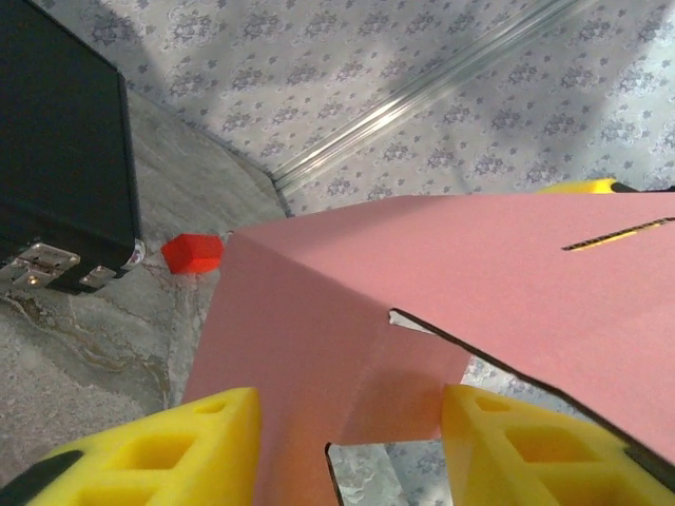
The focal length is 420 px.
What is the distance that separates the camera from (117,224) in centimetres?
26.1

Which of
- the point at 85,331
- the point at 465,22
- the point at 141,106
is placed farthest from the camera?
the point at 465,22

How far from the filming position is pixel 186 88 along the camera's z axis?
567 mm

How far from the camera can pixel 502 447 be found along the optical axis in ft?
0.208

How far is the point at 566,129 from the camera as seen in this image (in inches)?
27.00

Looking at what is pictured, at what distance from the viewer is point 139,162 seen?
1.416 feet

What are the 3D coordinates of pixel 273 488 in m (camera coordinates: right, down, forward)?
(-0.017, 0.058, 0.101)

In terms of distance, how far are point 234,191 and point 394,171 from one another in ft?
1.053

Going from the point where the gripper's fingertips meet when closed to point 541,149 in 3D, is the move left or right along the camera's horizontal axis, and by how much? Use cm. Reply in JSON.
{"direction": "right", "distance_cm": 33.5}

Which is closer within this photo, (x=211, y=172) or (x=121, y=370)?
(x=121, y=370)

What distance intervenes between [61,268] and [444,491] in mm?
654

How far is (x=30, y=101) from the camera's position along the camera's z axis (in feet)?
0.812

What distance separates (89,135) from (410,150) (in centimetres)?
59.8

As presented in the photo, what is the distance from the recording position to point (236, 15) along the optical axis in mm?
505

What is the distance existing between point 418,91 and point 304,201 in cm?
30.7

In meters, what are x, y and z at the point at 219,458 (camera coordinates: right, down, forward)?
(-0.020, 0.034, 0.068)

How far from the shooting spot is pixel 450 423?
8.6 centimetres

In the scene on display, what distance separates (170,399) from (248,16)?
17.89 inches

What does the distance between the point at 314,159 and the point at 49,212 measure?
0.645m

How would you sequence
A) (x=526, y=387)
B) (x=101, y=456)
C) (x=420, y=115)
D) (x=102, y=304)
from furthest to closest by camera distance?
1. (x=420, y=115)
2. (x=526, y=387)
3. (x=102, y=304)
4. (x=101, y=456)

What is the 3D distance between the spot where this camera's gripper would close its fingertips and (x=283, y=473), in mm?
25

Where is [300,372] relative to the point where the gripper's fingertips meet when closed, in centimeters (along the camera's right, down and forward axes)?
(-1.2, -0.6, 0.9)

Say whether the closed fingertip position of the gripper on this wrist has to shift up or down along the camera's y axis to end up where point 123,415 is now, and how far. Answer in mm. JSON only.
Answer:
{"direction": "down", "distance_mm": 73}

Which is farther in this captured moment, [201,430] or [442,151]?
[442,151]

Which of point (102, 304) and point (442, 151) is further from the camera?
point (442, 151)

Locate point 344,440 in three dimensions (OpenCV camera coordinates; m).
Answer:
(0.000, 0.042, 0.094)

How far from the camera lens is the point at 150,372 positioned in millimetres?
310
